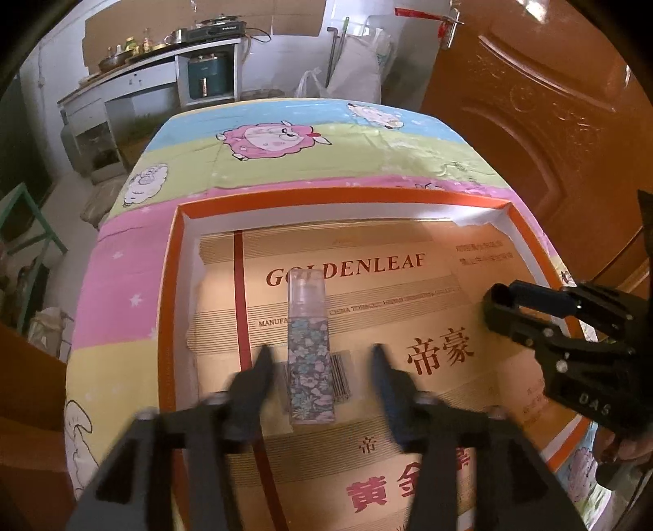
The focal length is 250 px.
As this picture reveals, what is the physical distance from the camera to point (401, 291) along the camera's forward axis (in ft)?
0.51

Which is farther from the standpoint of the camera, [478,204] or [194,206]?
[478,204]

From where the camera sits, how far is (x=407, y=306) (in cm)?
15.1

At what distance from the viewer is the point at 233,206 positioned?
0.493 ft

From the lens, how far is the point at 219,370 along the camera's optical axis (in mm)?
119

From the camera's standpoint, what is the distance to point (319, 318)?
0.391 ft

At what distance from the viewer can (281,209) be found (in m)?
0.16

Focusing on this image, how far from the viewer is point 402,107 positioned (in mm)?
1094

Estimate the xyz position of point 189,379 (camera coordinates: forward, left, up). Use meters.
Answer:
(0.111, 0.071, -0.049)

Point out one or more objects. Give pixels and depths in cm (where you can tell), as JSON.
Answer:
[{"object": "orange-rimmed box", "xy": [347, 195], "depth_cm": 16.5}, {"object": "brown wooden door", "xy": [550, 102]}, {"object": "slim spray bottle", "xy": [308, 347], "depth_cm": 11.0}]

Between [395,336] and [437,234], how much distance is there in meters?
0.10

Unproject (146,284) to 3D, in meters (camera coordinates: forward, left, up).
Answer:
(0.139, 0.120, 0.001)

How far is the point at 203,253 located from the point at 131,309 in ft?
0.21

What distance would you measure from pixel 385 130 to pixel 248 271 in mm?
294

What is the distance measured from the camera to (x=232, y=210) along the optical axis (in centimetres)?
15.3

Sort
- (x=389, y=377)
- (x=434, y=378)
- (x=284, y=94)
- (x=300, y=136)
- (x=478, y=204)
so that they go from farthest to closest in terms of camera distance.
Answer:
(x=284, y=94) > (x=300, y=136) > (x=478, y=204) > (x=434, y=378) > (x=389, y=377)

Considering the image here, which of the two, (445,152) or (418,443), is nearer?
(418,443)

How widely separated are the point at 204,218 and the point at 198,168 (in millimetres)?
107
